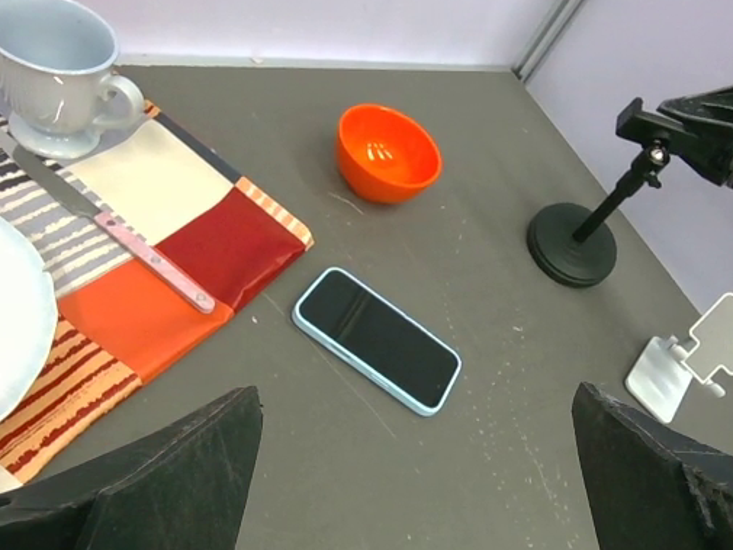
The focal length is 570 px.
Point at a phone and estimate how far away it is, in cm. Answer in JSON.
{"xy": [340, 312], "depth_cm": 49.1}
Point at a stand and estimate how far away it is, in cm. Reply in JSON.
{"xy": [569, 240], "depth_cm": 69.4}
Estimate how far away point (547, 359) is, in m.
0.594
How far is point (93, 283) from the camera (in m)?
0.414
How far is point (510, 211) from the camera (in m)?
0.701
